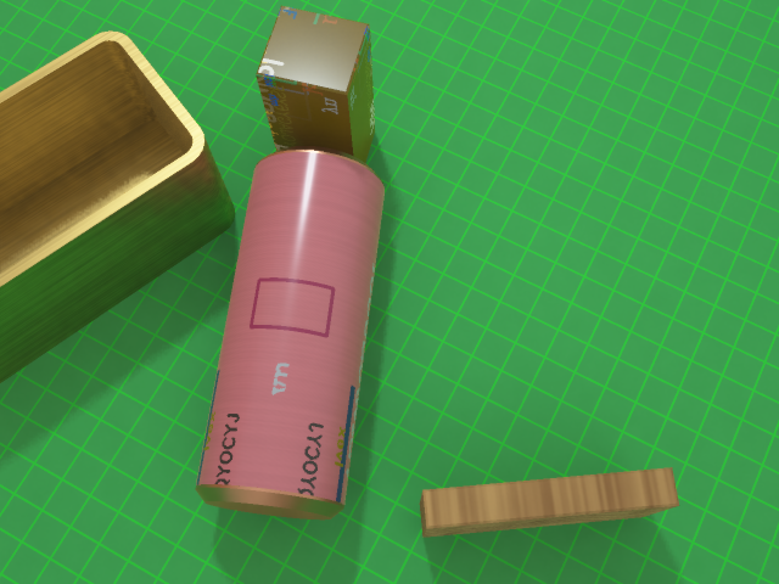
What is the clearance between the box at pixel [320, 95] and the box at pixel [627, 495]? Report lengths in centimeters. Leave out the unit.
13.5

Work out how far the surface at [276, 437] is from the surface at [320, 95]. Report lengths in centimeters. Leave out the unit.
12.1

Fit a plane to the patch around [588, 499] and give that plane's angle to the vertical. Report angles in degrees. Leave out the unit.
90

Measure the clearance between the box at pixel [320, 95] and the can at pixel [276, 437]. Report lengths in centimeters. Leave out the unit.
0.6

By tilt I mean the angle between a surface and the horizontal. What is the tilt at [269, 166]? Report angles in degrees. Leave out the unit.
40

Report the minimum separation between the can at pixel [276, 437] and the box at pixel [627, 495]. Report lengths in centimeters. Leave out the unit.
2.7

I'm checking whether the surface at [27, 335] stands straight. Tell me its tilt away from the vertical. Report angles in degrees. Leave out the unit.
0

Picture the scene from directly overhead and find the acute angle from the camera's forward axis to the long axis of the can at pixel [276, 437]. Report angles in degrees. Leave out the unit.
8

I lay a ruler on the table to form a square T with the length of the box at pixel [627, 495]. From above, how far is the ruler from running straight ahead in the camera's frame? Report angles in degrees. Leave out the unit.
5

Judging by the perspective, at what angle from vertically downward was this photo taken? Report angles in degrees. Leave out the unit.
19

